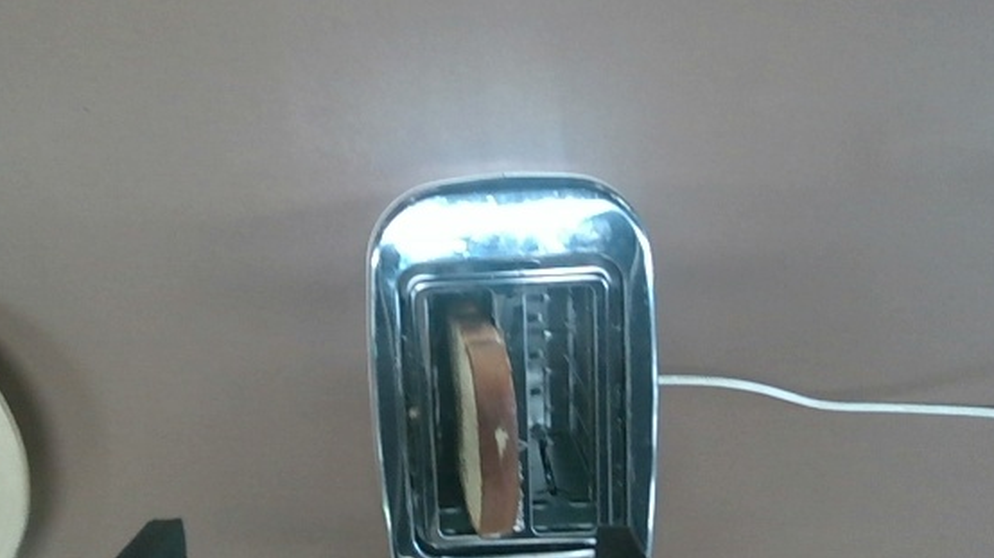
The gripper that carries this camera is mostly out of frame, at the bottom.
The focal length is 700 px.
The bread located at 481,366: lateral and vertical shift needed to align the TCP (centimeters)? No need to be exact. Don't use digits.
=> right three centimetres; up zero centimetres
How far must you still advance to be level with the bread located at 481,366 (centimeters)? No need to be exact. Don't use digits.
=> seventeen centimetres
